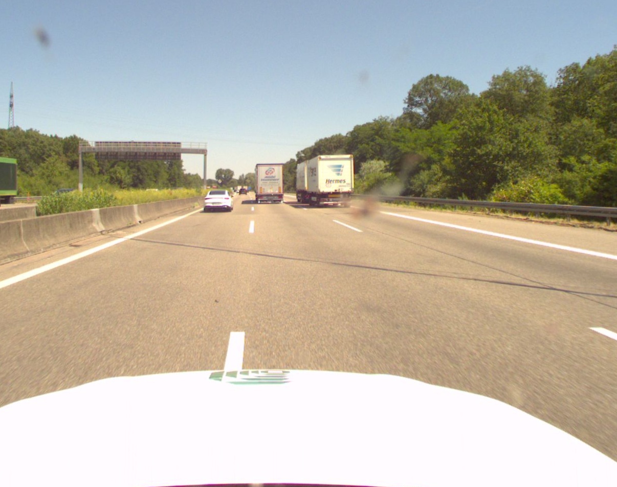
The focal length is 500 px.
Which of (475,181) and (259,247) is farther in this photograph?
(475,181)

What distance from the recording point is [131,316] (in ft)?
18.9

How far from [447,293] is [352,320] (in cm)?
199

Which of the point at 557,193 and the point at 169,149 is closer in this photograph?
the point at 557,193

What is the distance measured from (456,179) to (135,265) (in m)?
31.2

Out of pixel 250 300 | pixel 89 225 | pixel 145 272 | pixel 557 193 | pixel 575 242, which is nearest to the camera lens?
pixel 250 300

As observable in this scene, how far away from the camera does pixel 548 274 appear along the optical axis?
897 cm

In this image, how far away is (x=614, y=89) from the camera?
53.8 meters

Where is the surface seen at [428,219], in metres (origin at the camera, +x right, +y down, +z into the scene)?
(4.96, -1.09, 22.27)

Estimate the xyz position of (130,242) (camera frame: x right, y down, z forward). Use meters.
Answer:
(-5.09, -0.02, 13.58)

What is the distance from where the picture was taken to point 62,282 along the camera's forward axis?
25.3 ft

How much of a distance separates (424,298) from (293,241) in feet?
23.3

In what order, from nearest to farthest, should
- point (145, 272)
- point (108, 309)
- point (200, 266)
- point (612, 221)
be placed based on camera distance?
point (108, 309), point (145, 272), point (200, 266), point (612, 221)

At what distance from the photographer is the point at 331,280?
26.6 ft

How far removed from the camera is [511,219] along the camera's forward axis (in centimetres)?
2181

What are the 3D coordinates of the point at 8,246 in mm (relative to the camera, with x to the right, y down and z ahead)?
(-6564, 83, 10108)

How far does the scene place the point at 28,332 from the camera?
16.6ft

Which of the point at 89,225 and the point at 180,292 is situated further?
the point at 89,225

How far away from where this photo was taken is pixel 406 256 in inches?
438

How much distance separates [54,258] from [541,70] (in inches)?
3122

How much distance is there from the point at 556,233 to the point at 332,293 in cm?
1119

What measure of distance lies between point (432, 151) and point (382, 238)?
3609 cm

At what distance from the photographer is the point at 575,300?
6961 mm
